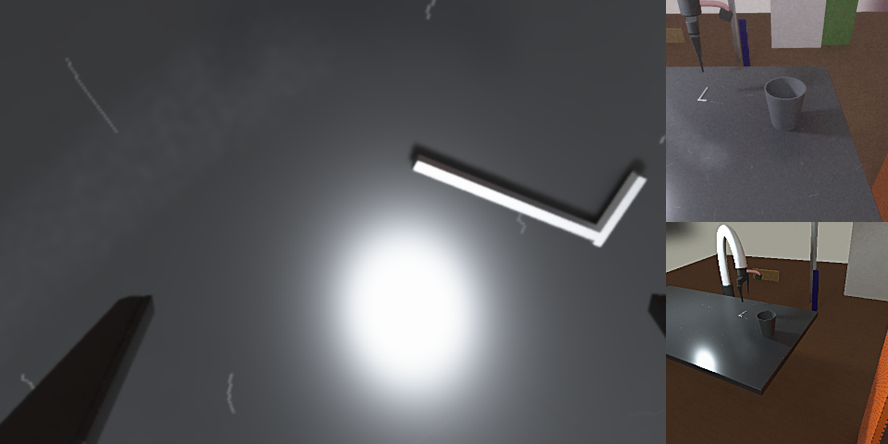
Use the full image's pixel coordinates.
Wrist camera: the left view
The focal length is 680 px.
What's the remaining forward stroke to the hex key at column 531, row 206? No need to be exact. Roughly 7 cm ahead of the tips.
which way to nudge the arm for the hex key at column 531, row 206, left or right For the hex key at column 531, row 206, it's right.
